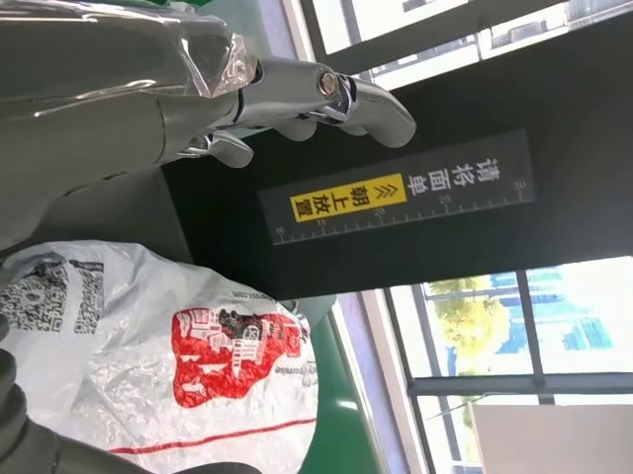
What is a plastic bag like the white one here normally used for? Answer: It is used to hold and protect goods while they are being shipped.
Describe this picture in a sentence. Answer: A grey robotic hand reaches over a dark panel with a Chinese label, with a white plastic mailing bag beside it and windows in the background.
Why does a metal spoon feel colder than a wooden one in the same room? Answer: Metal conducts heat away from your hand faster than wood does.
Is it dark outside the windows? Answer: No, it's bright daylight.
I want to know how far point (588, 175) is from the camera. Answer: Looks like 262mm.
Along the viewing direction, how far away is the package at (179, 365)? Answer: 278mm, roughly.
